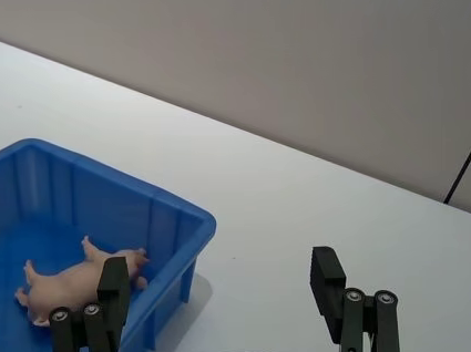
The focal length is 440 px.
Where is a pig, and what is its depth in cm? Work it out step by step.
Pixel: (70, 288)
Endpoints: (16, 300), (144, 250)
Size in the image = √((144 − 16)² + (300 − 250)²) = 137 px
Actual size ≈ 9.6 cm
Depth = focal length × actual size ÷ size in the image = 440 × 9.6 ÷ 137 = 30.8 cm
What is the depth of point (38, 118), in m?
0.519
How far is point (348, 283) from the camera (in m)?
0.369
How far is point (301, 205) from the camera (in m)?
0.452
